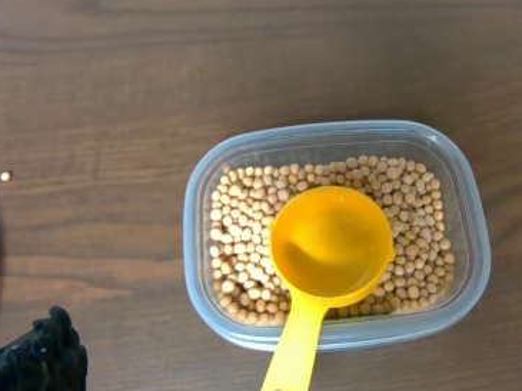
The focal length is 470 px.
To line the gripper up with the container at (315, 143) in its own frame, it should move 10 millimeters right and 24 millimeters down.
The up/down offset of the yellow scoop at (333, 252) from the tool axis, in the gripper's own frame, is 72 millimeters down.
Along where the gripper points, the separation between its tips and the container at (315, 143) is 183 millimeters.
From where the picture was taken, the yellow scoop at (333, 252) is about 253 millimeters away.
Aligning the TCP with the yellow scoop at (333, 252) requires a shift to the right.
